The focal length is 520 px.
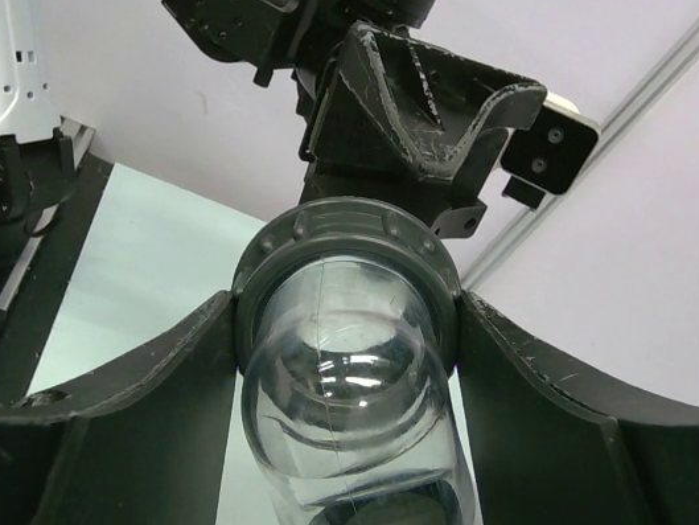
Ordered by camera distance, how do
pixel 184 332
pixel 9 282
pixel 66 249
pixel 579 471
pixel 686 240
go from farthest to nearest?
pixel 686 240 → pixel 66 249 → pixel 9 282 → pixel 184 332 → pixel 579 471

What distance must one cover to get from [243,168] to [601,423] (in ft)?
2.617

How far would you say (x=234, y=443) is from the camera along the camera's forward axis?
506 millimetres

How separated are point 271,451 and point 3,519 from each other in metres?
0.079

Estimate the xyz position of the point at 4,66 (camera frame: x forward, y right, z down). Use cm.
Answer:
(38.5, -26.3, -14.9)

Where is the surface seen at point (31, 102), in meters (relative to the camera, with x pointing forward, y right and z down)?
(0.409, -0.257, -0.129)

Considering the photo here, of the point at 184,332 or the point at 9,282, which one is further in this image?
the point at 9,282

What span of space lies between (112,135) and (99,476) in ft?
2.580

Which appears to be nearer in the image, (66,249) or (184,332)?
(184,332)

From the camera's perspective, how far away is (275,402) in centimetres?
12.5

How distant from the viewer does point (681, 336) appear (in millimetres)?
669

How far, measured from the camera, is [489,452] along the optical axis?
4.41 inches

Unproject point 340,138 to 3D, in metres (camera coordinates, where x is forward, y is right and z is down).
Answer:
(0.222, -0.004, -0.054)

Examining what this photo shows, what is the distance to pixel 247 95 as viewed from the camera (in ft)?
2.444

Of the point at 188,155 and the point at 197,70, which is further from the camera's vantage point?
the point at 188,155

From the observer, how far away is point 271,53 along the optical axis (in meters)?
0.291

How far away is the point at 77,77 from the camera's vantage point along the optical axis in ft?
2.277

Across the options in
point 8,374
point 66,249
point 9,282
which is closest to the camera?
point 8,374

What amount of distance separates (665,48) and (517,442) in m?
0.924

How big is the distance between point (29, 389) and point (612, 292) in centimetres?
74.7

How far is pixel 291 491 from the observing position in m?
0.128

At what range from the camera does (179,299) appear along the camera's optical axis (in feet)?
1.981

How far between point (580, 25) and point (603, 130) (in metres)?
0.190
